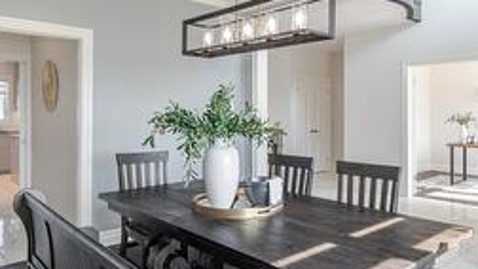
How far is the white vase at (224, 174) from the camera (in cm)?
231.8
